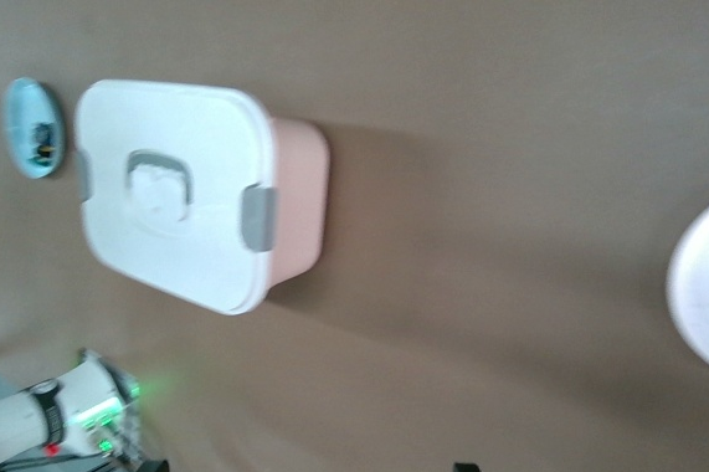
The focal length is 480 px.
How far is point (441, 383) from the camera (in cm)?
59.0
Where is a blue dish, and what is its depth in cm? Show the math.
Position in the image: (31, 112)
Opposite edges: (27, 78), (41, 177)
Apparent span = sqrt((41 - 27)**2 + (177 - 78)**2) = 100 px
True span ~ 18.7 cm
Depth = focal length * true span / apparent span = 480 * 18.7 / 100 = 89.8 cm
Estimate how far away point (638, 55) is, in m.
0.41
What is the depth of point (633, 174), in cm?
43.3
